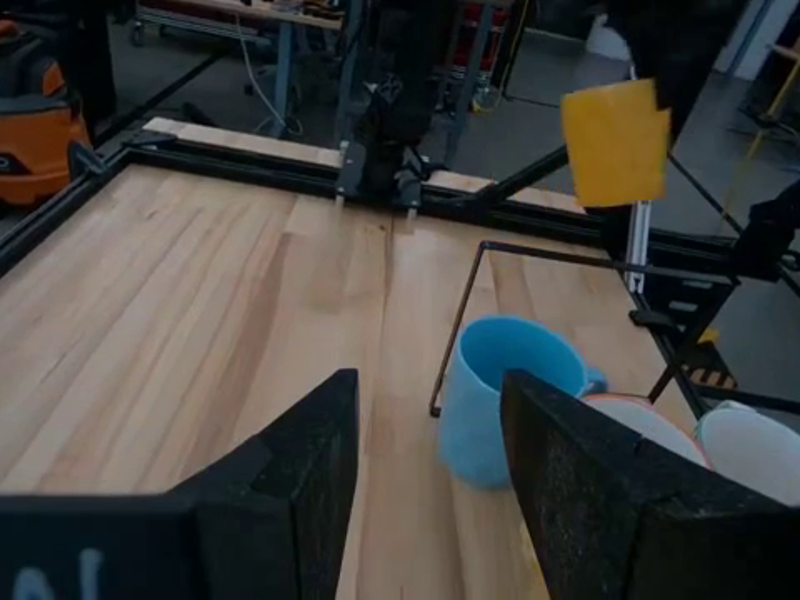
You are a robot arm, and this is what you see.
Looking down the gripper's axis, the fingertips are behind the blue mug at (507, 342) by 27.9cm.
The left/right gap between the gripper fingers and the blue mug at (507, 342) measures 7.7cm to the right.
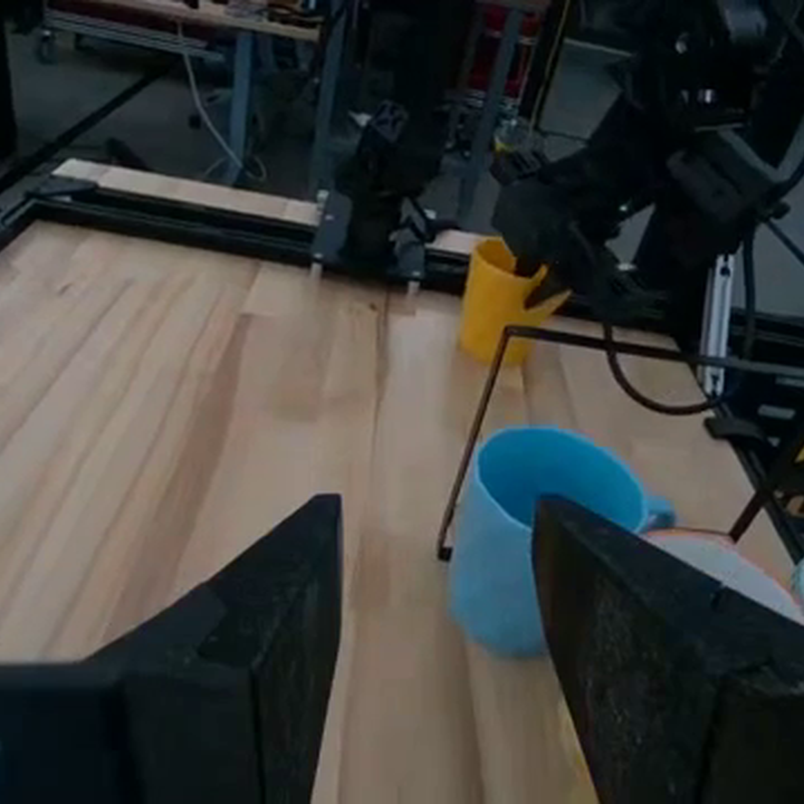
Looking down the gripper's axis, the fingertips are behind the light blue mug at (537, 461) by 27.9cm.
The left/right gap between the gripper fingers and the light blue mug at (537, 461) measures 7.5cm to the right.
